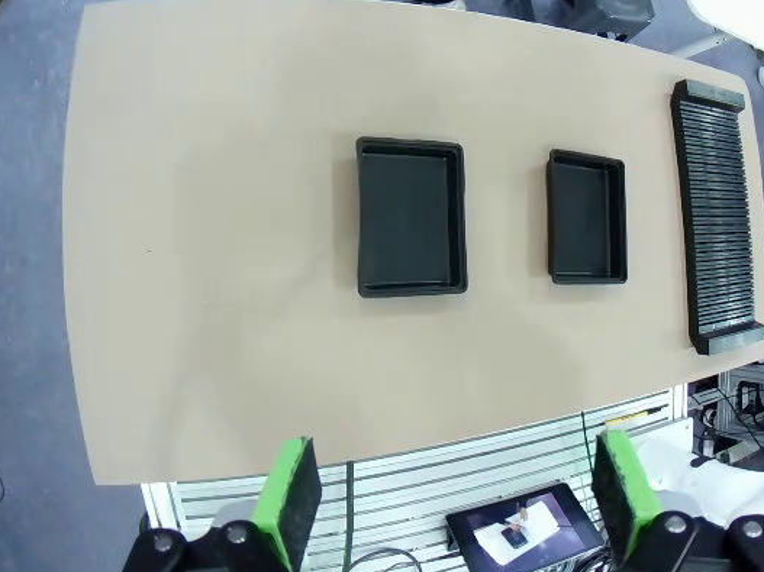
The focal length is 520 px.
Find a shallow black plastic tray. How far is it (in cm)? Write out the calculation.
Pixel: (412, 180)
Edge pixels: (360, 217), (463, 216)
Span in the image = √((463 - 360)² + (217 - 216)²) = 103 px
Actual span ≈ 12.9 cm
Depth = focal length × actual span / span in the image = 520 × 12.9 / 103 = 65.1 cm
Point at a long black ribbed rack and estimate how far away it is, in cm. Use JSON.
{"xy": [705, 110], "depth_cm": 85.0}
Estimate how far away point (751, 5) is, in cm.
98.0
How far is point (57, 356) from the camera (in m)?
1.149
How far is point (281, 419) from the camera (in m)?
0.592
